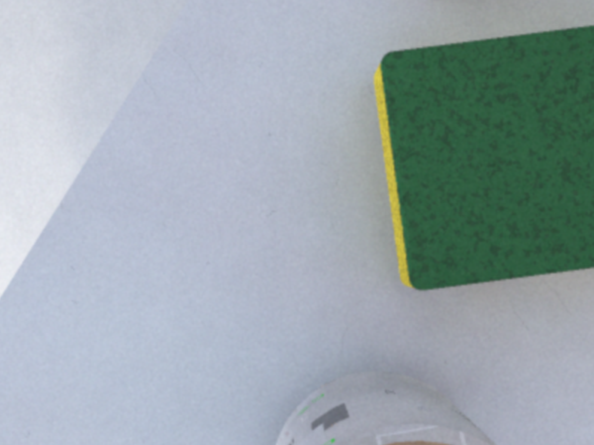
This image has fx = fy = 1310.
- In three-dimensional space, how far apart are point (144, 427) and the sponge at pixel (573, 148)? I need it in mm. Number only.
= 163
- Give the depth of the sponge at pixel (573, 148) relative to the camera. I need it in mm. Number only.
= 390
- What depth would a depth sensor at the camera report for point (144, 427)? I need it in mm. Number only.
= 426
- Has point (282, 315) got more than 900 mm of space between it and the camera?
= Nope
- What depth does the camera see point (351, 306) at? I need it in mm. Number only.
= 428
